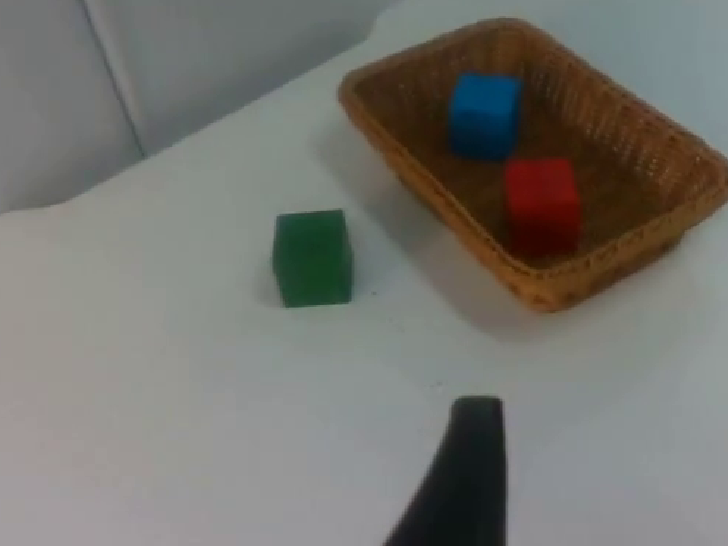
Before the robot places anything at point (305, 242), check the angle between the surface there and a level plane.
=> about 1°
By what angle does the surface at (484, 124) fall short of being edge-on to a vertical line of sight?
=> about 1°
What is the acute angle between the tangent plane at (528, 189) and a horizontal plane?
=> about 1°
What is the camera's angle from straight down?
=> about 44°
